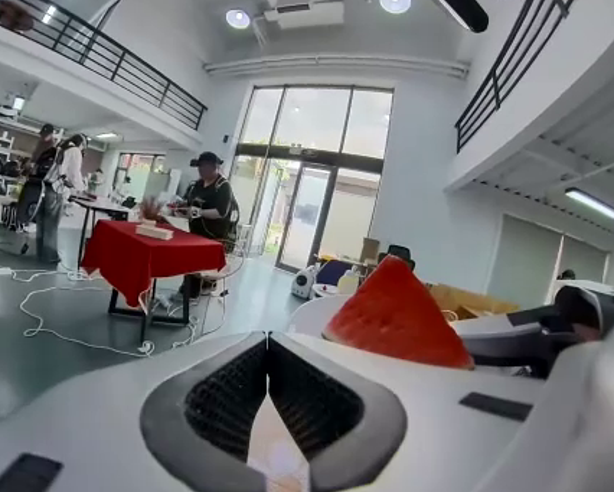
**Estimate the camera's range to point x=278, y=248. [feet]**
15.3

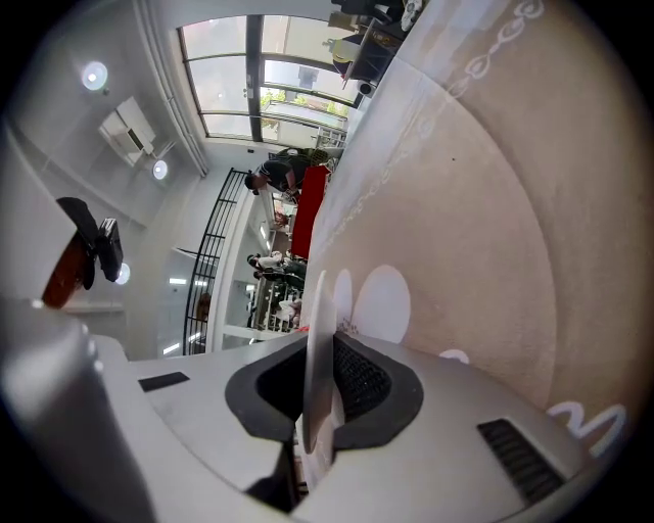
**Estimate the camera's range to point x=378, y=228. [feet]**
0.4

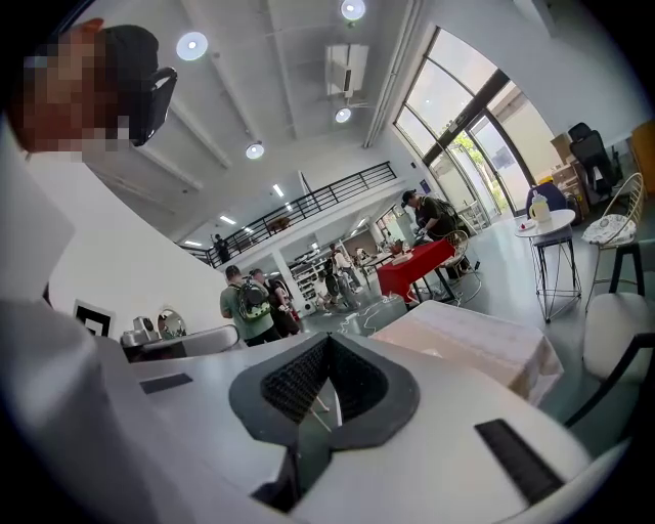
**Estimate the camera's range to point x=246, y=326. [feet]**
5.4

